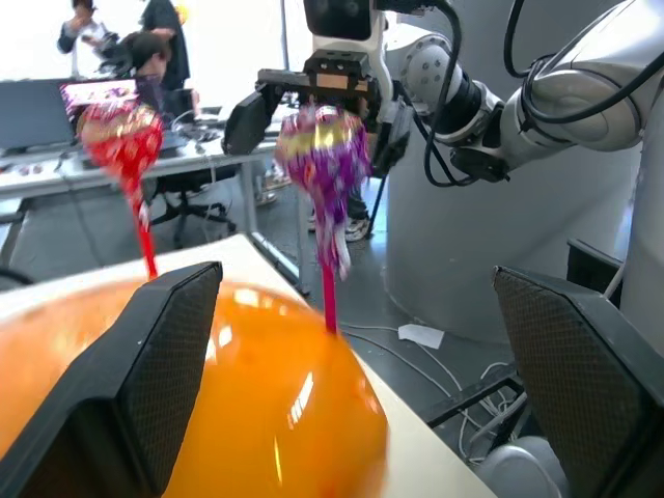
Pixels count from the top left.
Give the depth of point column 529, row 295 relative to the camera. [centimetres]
Roughly 8.7 cm.
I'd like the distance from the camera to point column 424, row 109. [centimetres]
Roughly 36.1 cm.
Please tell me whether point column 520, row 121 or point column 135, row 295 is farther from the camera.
Point column 520, row 121.
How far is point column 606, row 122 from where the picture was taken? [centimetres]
Roughly 28.5 cm.
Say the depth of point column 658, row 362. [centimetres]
Roughly 6.0 cm.
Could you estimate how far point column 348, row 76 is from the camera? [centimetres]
Roughly 26.4 cm.
